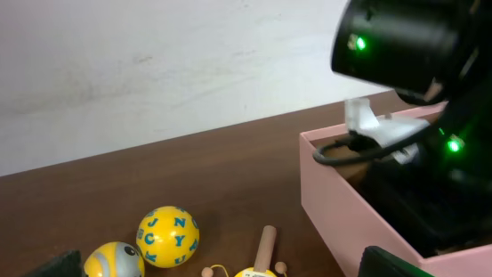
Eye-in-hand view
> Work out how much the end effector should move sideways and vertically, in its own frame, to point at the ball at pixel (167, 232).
left 5.6cm, down 11.4cm
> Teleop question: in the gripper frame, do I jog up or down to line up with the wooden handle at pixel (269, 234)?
down
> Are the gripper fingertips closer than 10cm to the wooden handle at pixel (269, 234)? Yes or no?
no
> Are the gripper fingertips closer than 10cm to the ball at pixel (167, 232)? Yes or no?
no
